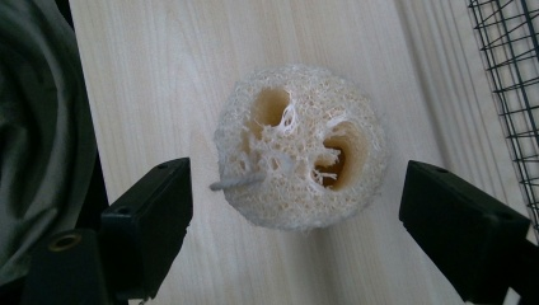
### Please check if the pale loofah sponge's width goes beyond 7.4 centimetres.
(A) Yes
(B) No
(B)

